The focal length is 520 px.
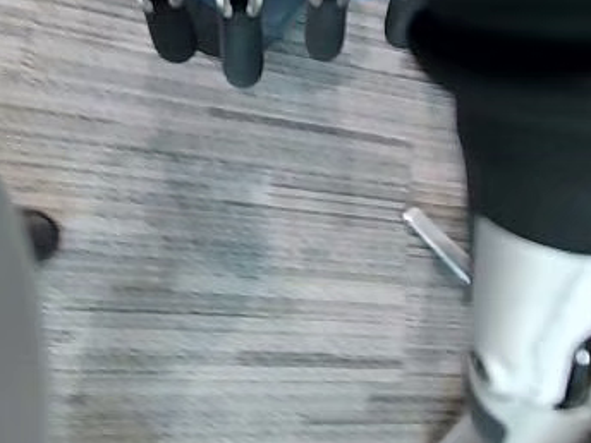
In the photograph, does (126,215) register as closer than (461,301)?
Yes

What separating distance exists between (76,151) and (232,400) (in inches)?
12.34

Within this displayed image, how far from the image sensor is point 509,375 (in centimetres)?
7.3

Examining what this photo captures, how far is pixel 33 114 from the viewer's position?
518mm

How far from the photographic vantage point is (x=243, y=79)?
166mm

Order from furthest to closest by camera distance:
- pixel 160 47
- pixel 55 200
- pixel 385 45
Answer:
pixel 385 45 → pixel 55 200 → pixel 160 47

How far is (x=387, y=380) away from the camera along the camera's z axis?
2.167 feet

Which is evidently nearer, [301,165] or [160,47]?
[160,47]

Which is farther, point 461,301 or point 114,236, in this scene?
point 461,301

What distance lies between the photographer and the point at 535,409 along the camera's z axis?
7.5 centimetres

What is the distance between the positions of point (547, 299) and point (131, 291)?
0.531 m

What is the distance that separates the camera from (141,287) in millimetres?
555

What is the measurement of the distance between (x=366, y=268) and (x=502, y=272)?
23.46 inches

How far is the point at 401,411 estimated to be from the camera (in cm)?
66.6

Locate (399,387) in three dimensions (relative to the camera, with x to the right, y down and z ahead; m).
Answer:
(0.127, 0.199, 0.666)

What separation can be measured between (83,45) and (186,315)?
1.009 ft

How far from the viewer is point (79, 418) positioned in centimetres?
53.3

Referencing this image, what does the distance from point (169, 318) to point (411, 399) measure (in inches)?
12.44

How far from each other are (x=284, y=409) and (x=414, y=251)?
0.248 meters

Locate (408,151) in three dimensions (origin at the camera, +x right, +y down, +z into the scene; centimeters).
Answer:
(14.9, -9.3, 68.1)

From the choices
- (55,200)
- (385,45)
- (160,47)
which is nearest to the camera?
(160,47)

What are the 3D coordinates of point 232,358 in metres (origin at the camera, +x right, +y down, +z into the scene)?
(-0.068, 0.147, 0.590)

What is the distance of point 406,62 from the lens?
26.99 inches
